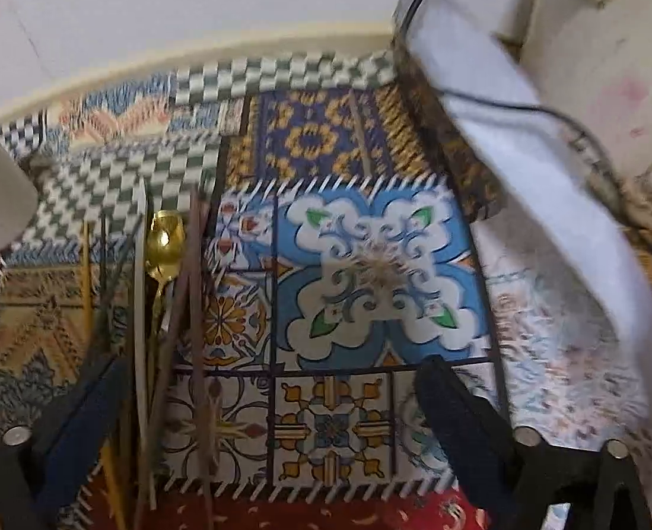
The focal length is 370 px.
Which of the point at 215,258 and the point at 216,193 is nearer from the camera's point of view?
the point at 215,258

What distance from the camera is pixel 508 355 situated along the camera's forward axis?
0.203 m

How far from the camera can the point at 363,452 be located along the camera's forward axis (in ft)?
0.593

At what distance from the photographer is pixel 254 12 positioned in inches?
11.40

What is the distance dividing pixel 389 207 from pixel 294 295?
0.307ft

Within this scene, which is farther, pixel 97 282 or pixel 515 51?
pixel 515 51

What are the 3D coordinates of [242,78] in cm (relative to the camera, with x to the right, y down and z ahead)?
(-7.7, -18.4, 32.0)

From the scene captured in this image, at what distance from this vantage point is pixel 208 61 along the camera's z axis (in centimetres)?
31.7

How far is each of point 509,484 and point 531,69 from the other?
1.062 ft

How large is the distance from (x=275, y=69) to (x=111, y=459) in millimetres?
358

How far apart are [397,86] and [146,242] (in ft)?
0.867

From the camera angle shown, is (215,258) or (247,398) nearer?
(247,398)

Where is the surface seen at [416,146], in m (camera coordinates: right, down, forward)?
(0.077, -0.097, 0.285)

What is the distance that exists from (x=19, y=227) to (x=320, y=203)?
27.3 cm

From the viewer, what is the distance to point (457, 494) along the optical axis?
0.167 metres

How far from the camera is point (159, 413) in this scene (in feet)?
0.615

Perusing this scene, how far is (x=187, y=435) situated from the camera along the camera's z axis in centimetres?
18.4

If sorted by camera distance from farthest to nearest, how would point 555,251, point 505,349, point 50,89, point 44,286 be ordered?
point 50,89 → point 44,286 → point 505,349 → point 555,251

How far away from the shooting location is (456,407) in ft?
0.282

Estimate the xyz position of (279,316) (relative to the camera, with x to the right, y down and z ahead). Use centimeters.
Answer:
(-2.8, 3.1, 22.0)

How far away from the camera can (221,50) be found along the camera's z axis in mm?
310

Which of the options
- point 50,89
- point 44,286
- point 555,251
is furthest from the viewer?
point 50,89

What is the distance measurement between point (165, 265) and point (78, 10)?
28.7 cm
